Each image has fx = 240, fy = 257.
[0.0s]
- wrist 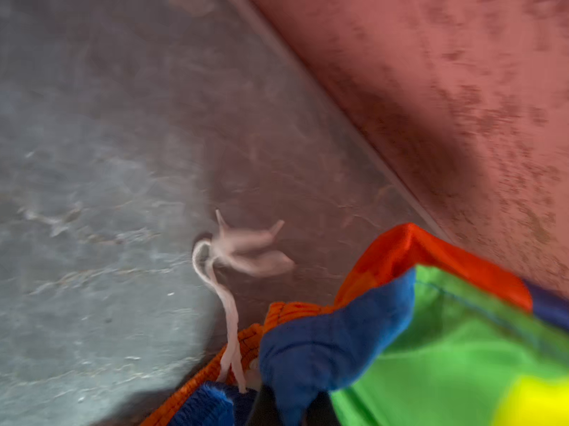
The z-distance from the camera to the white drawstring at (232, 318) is 8.2 inches.
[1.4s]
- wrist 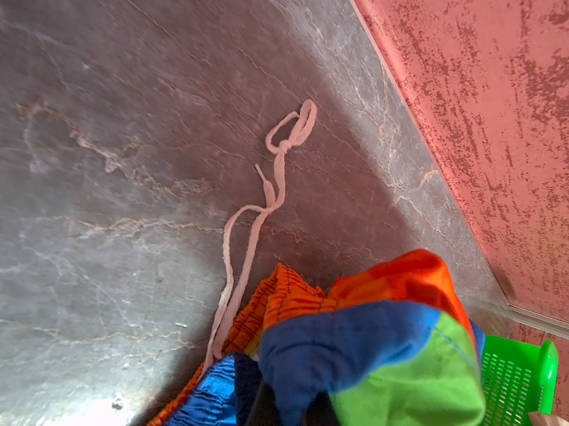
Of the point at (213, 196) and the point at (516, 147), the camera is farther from the point at (516, 147).
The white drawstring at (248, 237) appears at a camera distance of 6.5 inches.
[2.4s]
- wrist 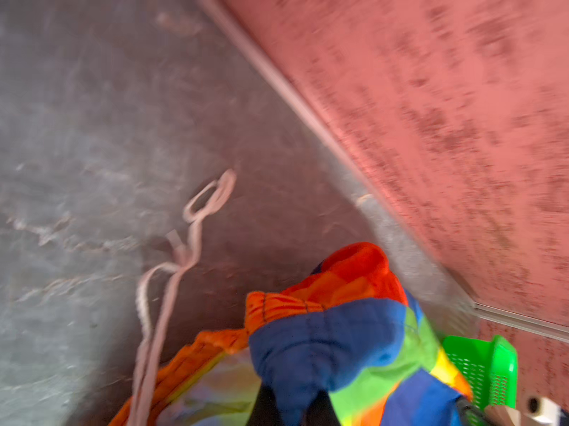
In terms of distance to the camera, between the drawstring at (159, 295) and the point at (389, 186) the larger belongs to the point at (389, 186).
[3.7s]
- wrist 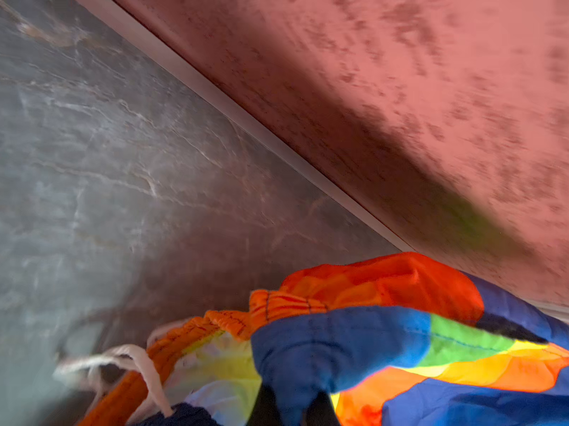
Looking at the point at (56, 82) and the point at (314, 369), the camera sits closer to the point at (314, 369).
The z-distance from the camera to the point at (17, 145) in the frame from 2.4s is 5.7 inches.
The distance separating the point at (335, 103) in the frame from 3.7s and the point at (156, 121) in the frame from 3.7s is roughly 6.2 inches.
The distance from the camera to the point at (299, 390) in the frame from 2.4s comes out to 2.6 inches.
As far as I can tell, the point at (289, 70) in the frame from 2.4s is 10.4 inches from the camera.
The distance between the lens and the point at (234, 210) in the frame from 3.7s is 9.8 inches.
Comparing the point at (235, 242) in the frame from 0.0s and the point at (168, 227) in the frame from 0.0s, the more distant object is the point at (235, 242) in the frame from 0.0s.
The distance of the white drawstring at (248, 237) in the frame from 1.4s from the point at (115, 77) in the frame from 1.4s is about 4.2 inches.
